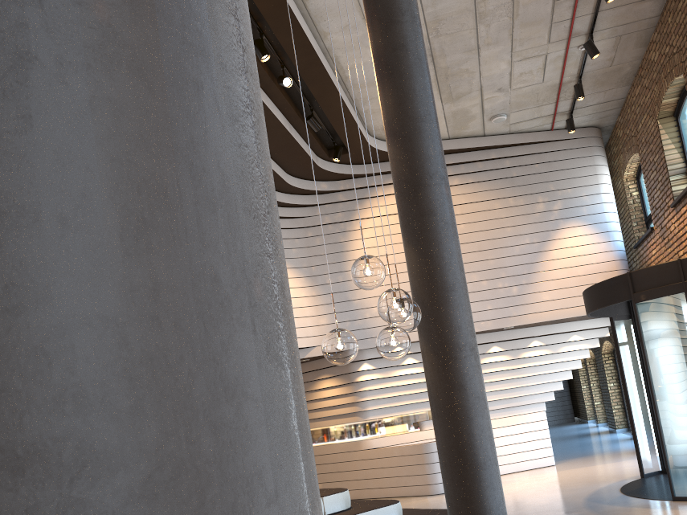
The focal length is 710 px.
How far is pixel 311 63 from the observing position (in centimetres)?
915

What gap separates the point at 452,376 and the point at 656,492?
5937 mm

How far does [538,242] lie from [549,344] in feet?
6.82

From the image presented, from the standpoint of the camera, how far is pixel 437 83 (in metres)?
10.7

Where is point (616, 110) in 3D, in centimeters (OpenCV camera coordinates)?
(480, -256, 1283)

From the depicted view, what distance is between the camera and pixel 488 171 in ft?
43.1

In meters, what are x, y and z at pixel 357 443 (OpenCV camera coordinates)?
(0.26, 3.50, 13.04)

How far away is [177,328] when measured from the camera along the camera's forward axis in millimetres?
279

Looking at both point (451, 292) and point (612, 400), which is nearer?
point (451, 292)

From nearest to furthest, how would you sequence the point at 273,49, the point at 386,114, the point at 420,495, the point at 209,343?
the point at 209,343 → the point at 386,114 → the point at 273,49 → the point at 420,495

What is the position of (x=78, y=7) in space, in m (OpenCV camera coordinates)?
(-0.10, -0.10, 0.29)

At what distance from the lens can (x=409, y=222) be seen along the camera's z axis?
15.6 ft

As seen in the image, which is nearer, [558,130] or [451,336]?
[451,336]

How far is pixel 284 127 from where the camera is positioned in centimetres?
1041

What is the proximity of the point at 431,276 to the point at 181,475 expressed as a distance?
440cm

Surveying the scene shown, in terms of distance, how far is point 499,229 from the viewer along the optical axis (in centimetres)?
1294

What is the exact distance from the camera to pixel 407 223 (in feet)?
15.6

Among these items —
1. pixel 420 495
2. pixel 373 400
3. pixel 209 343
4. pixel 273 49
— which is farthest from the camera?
pixel 373 400

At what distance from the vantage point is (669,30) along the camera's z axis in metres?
9.49

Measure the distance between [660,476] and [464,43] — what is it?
6747mm

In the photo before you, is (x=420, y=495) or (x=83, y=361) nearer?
(x=83, y=361)

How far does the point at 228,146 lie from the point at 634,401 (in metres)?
11.3

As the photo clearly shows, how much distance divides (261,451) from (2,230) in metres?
0.14
